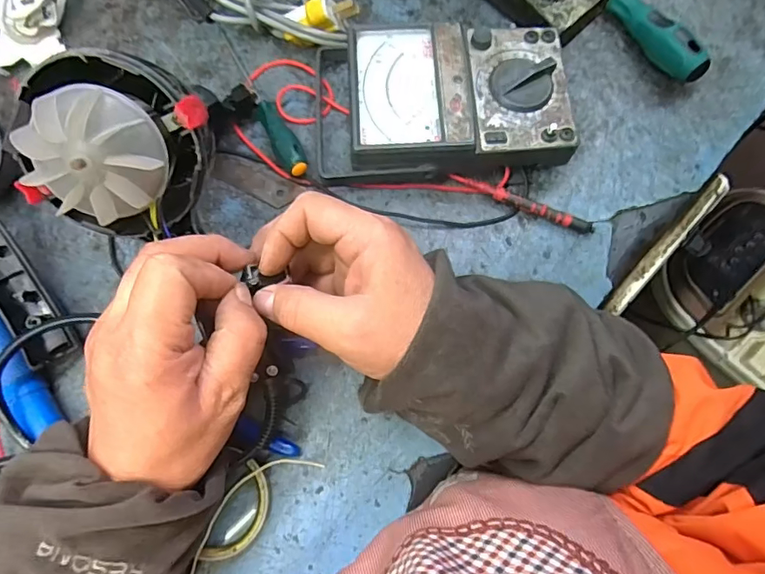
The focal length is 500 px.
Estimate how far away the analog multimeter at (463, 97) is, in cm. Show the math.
Edges: (351, 100), (568, 95)
Actual span across the line of sight ≈ 17.0 cm
Span in the image = √((568 - 351)² + (100 - 95)²) = 217 px
Distance from the camera = focal length · actual span / span in the image = 500 · 17.0 / 217 = 39.2 cm
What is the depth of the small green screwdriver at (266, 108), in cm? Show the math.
Edges: (222, 28), (296, 178)
Actual span across the line of sight ≈ 13.5 cm
Span in the image = √((296 - 222)² + (178 - 28)²) = 167 px
Distance from the camera = focal length · actual span / span in the image = 500 · 13.5 / 167 = 40.4 cm
